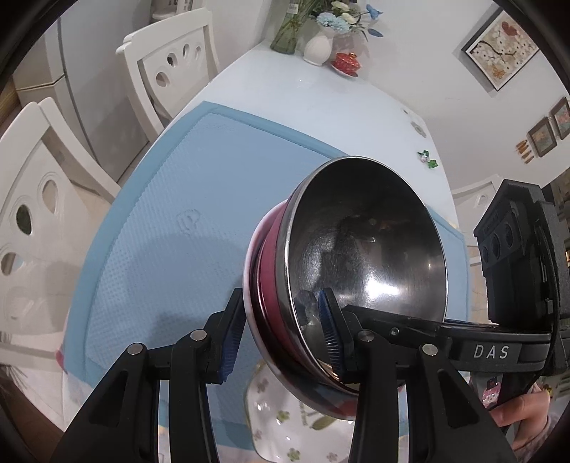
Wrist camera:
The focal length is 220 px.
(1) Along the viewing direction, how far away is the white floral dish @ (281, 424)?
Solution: 18.2 centimeters.
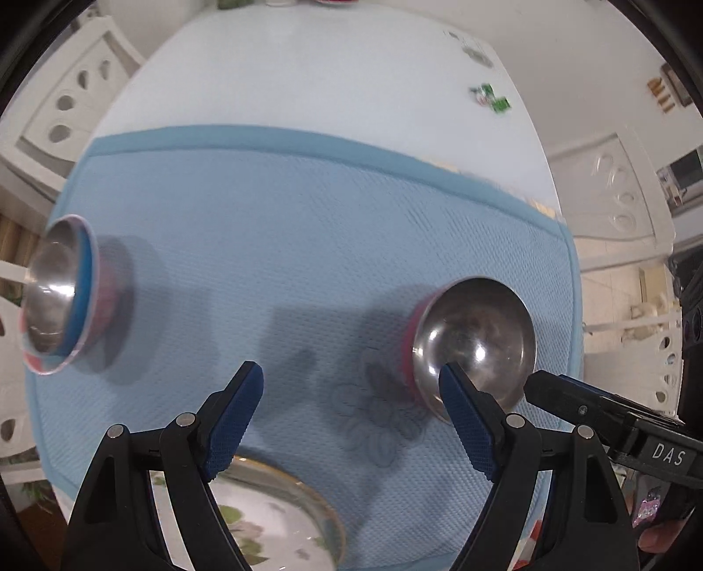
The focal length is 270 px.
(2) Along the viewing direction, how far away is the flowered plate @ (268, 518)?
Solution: 17.4 centimeters.
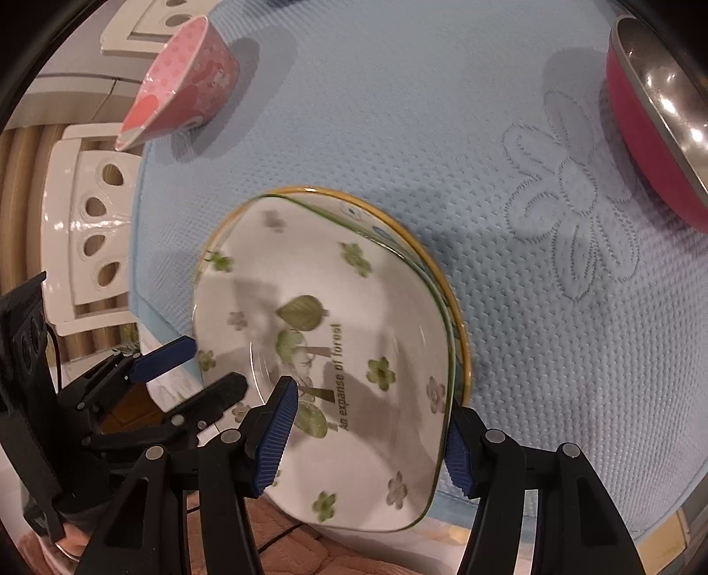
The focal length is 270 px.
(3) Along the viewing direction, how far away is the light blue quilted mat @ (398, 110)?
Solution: 12.3 centimeters.
